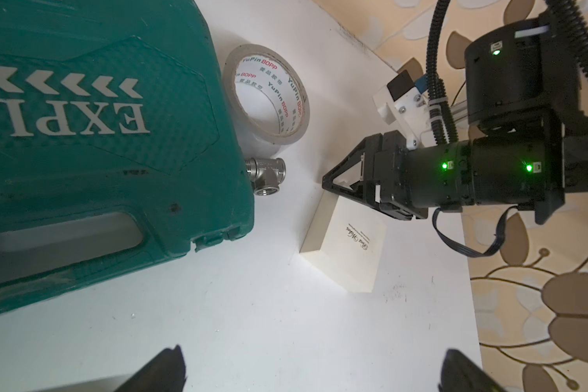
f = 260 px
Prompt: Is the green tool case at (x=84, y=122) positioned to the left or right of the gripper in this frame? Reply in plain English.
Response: To center on the green tool case at (x=84, y=122), the arm must translate left.

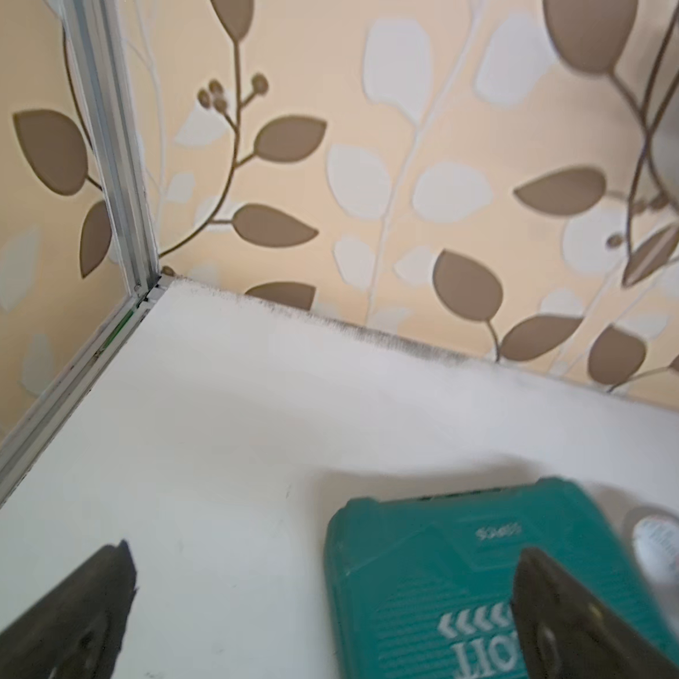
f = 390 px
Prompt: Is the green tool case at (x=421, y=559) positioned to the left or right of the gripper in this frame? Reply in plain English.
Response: To center on the green tool case at (x=421, y=559), the arm must translate right.

